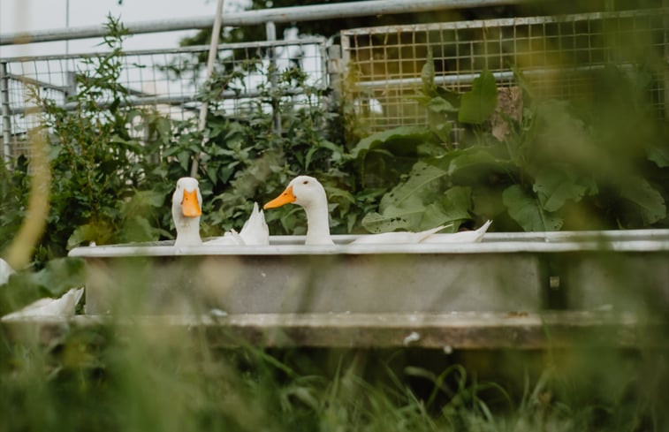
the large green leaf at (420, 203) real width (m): 0.16
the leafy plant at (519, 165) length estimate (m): 0.77
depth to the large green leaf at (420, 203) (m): 2.71
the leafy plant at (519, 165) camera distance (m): 2.62
